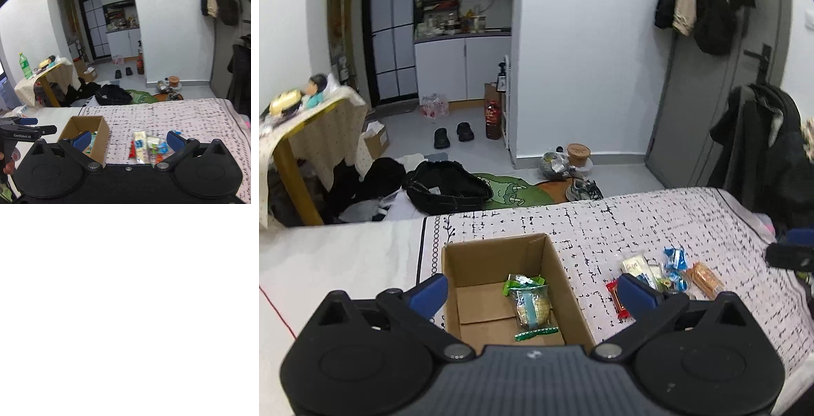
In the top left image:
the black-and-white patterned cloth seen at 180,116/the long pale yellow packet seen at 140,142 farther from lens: black-and-white patterned cloth
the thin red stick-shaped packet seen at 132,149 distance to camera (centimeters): 39.5
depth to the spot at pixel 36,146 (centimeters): 6.6
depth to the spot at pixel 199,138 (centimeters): 37.0
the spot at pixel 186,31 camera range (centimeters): 103.0
